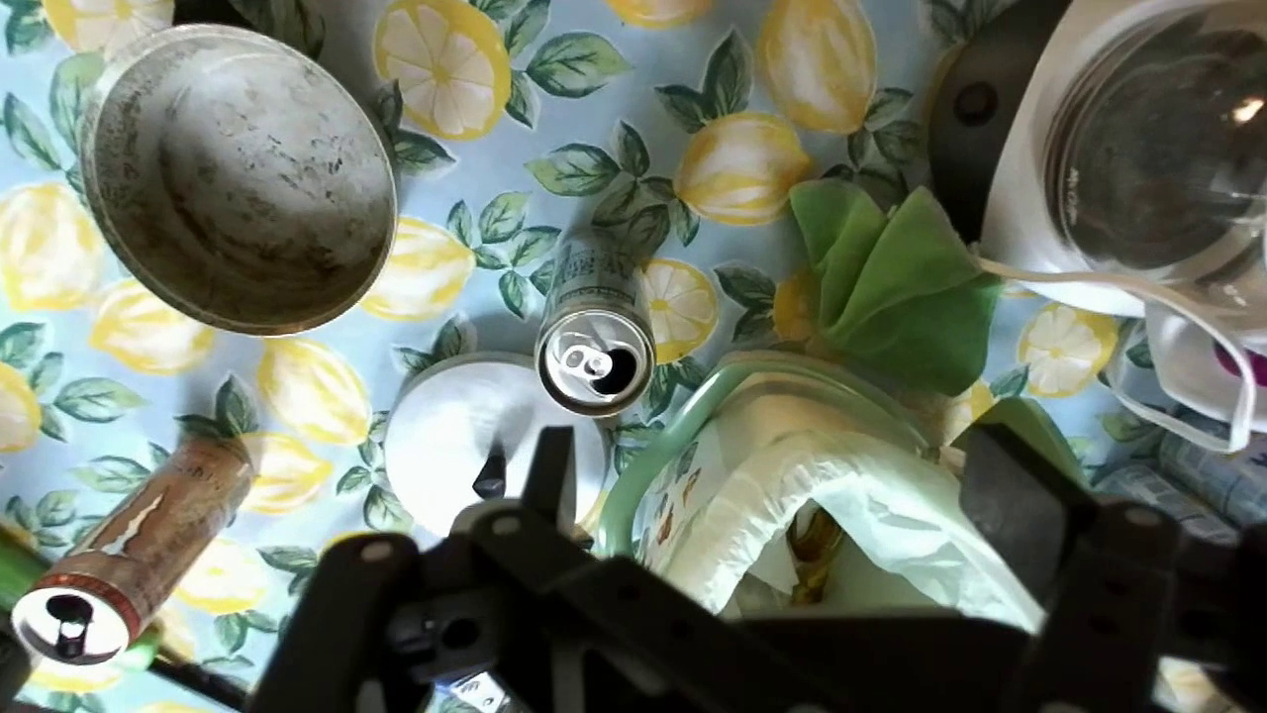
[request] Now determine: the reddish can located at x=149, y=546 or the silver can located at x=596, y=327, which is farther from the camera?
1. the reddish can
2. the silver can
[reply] 1
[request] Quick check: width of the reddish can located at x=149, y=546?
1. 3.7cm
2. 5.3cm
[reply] 2
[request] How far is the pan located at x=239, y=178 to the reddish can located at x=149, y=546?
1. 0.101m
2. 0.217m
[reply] 2
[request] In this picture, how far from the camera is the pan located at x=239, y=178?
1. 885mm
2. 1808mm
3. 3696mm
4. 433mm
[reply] 4
